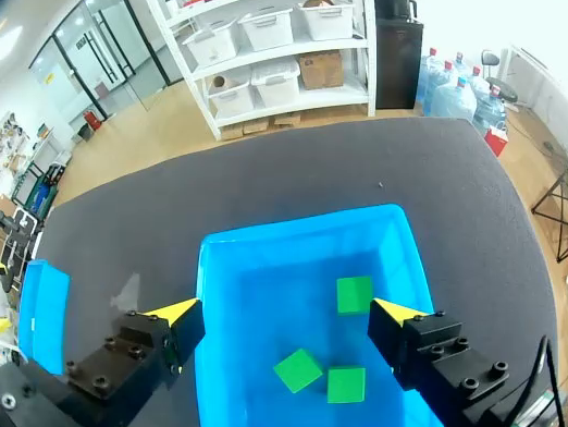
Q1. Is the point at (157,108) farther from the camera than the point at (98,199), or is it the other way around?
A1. The point at (157,108)

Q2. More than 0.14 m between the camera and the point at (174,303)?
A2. Yes

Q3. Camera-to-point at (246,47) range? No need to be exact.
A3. Approximately 1.13 m

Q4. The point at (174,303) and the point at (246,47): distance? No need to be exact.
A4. Approximately 1.44 m

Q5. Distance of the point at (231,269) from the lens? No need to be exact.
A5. Approximately 0.22 m

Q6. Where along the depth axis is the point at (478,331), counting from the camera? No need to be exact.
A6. Approximately 0.15 m

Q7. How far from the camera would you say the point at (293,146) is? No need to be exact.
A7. Approximately 0.33 m

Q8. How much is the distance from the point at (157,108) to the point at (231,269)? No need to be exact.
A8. Approximately 3.03 m

